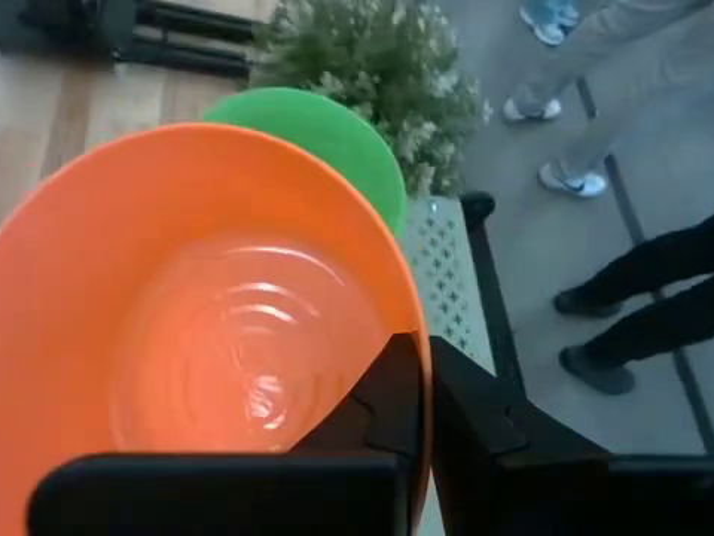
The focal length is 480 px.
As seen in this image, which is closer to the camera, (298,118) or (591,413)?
(298,118)

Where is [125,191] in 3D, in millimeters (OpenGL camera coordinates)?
(-60, 20, -127)

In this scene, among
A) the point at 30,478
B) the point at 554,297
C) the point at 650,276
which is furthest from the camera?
the point at 554,297

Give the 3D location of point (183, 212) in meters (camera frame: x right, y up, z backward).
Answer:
(-0.048, 0.016, -0.136)

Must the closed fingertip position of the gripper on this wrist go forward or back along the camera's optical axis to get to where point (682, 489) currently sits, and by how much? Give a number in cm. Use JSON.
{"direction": "back", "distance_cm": 7.4}

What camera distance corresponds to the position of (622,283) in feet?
4.07

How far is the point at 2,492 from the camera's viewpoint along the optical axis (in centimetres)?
11.2

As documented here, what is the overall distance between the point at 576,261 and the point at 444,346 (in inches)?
62.44

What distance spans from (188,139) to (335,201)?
4.0 cm

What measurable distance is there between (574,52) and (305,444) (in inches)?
64.63

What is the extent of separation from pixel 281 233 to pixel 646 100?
4.906ft

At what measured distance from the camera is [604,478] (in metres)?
0.04

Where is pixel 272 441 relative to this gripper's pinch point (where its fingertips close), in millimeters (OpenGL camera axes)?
(-38, -29, -28)

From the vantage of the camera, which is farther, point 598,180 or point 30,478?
point 598,180

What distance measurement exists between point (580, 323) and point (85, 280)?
4.915 feet

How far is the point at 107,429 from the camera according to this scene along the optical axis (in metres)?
0.14

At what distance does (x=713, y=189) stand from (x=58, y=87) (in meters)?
2.30

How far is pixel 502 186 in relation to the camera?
1573mm

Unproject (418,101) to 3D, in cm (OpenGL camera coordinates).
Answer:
(4.0, 10.6, -30.8)

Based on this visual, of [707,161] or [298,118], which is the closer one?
[298,118]

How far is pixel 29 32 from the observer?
1.464ft

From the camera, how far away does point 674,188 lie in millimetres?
1860

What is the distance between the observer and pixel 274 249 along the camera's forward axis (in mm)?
142

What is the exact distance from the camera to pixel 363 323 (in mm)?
135

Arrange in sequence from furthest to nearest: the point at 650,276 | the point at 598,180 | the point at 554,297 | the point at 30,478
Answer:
the point at 598,180 > the point at 554,297 > the point at 650,276 > the point at 30,478

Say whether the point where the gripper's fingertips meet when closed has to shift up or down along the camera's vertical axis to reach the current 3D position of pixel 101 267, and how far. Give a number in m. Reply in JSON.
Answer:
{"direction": "up", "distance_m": 0.020}

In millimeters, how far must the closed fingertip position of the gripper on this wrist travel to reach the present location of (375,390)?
34
